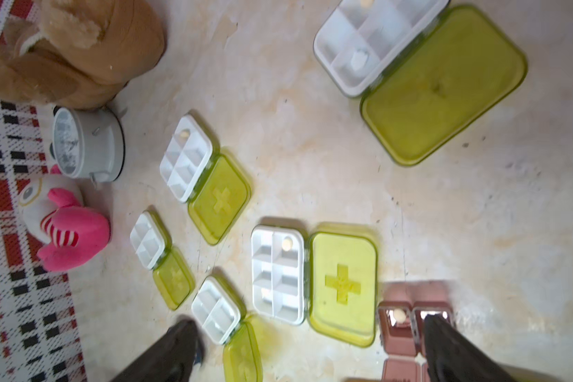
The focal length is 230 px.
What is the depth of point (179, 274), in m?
0.346
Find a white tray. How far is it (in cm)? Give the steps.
Location: (278, 294)
Endpoints: (277, 227), (277, 318)
Size in pixels = 318 - 227 = 91 px
Physical size: about 9.3 cm
Depth = focal length * physical size / size in pixels = 230 * 9.3 / 91 = 23.5 cm
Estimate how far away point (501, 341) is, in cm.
17.8
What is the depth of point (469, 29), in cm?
16.9
